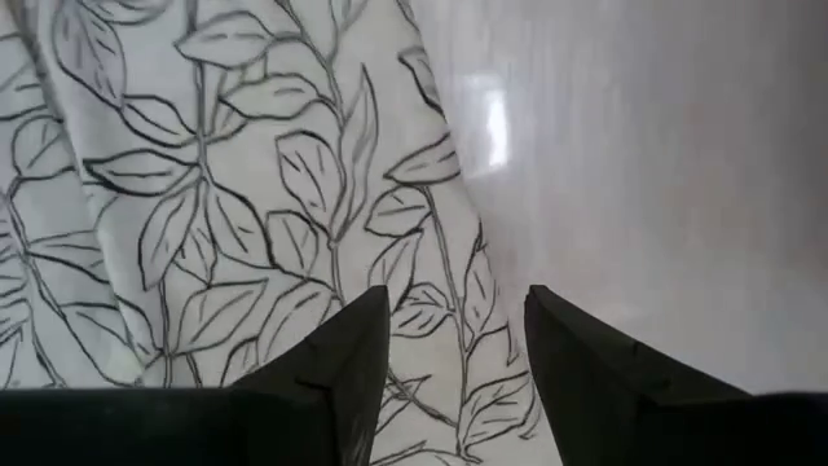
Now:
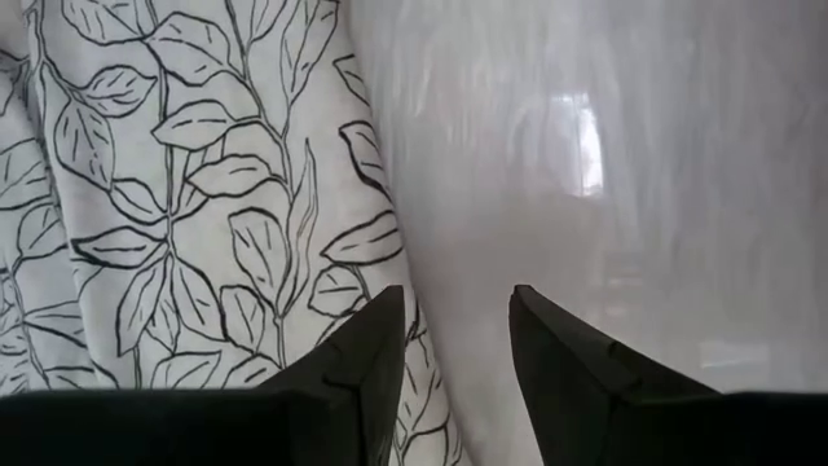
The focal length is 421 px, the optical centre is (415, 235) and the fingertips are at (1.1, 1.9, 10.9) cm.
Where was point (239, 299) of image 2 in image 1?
[289, 225]
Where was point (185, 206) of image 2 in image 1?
[221, 128]
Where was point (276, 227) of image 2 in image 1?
[328, 150]
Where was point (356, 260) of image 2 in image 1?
[425, 180]
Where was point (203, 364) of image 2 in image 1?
[246, 294]
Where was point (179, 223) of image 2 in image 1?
[213, 146]
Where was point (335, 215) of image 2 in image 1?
[402, 137]
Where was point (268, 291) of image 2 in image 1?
[321, 216]
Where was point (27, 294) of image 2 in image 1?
[30, 221]
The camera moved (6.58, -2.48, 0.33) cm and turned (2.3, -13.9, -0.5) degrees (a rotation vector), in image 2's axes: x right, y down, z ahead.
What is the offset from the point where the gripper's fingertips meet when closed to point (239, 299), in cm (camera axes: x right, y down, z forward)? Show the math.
Same point in image 1: (289, 225)
Lens distortion: small
Without the rotation = (289, 225) rotated by (-2.3, 13.9, 0.5) degrees = (395, 241)
Shift in x = 395 − 239 = 156 px
Pixels from centre = 395 − 415 = -20 px
Depth = (focal length × move right − pixels from centre × move ahead) / shift = (421 × 6.58 − (-20) × 0.33) / 156 = (2770.18 − (-6.6)) / 156 = 2776.78 / 156 = 17.8 cm
Right of the camera = (x − centre x) × depth / focal length = (239 − 415) × 17.8 / 421 = -7.4 cm
Down from the camera = (y − centre y) × depth / focal length = (299 − 235) × 17.8 / 421 = 2.7 cm
Offset = (right, down, depth) − fingertips = (-7.4, 2.7, 17.8) − (1.1, 1.9, 10.9) = (-8.5, 0.8, 6.9) cm
Between the fingers? no
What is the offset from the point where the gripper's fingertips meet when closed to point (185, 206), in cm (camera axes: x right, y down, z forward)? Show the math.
Same point in image 1: (221, 128)
Lens distortion: small
Without the rotation = (221, 128) rotated by (-2.3, 13.9, 0.5) degrees = (336, 152)
Shift in x = 336 − 185 = 151 px
Pixels from centre = 336 − 415 = -79 px
Depth = (focal length × move right − pixels from centre × move ahead) / shift = (421 × 6.58 − (-79) × 0.33) / 151 = (2770.18 − (-26.07)) / 151 = 2796.25 / 151 = 18.5 cm
Right of the camera = (x − centre x) × depth / focal length = (185 − 415) × 18.5 / 421 = -10.1 cm
Down from the camera = (y − centre y) × depth / focal length = (206 − 235) × 18.5 / 421 = -1.3 cm
Offset = (right, down, depth) − fingertips = (-10.1, -1.3, 18.5) − (1.1, 1.9, 10.9) = (-11.2, -3.2, 7.6) cm
Between the fingers? no
